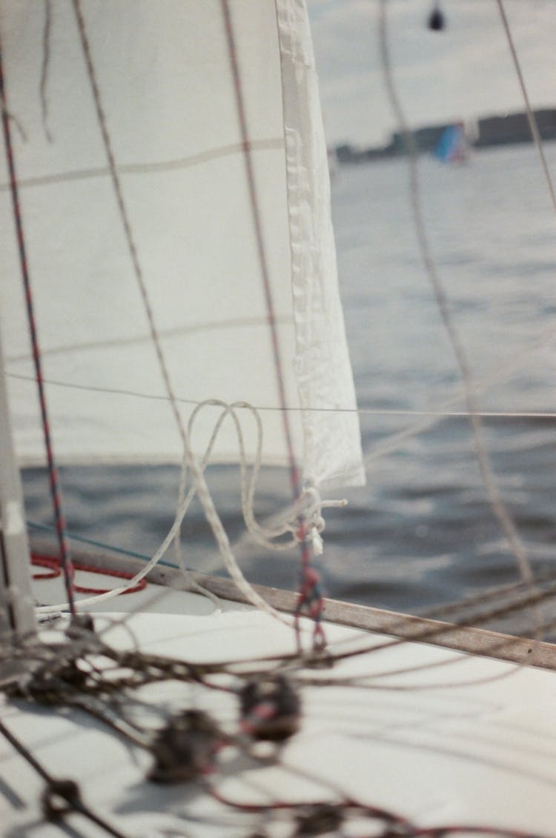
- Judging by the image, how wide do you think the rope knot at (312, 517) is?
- 7 cm wide.
